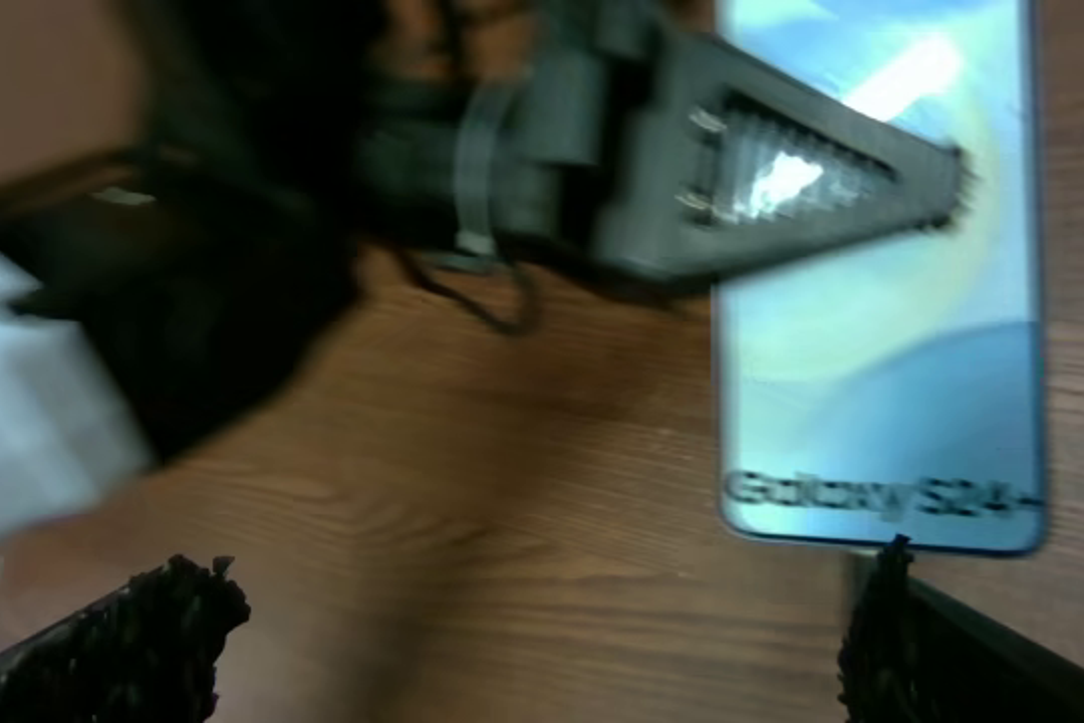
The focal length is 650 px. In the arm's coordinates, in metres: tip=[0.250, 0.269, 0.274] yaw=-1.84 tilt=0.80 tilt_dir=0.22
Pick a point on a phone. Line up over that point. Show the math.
Phone: at (882, 342)
Where the gripper would land: (782, 551)
Gap right in the image ~ 0.051 m
Gap up in the image ~ 0.058 m
Image right, in the arm's axes = (cos(yaw), sin(yaw)) = (cos(-1.84), sin(-1.84)) = (-0.266, -0.964)
Image up, in the arm's axes = (-sin(yaw), cos(yaw)) = (0.964, -0.266)
Move = gap right * image right + gap up * image up = 0.051 * (-0.266, -0.964) + 0.058 * (0.964, -0.266) = (0.042, -0.065) m
Goal = tip + move = (0.250, 0.269) + (0.042, -0.065) = (0.292, 0.204) m
Length of the move = sqrt(0.042**2 + (-0.065)**2) = 0.077 m
Lined up already (within 0.02 m)? 0.077 >= 0.02, so no
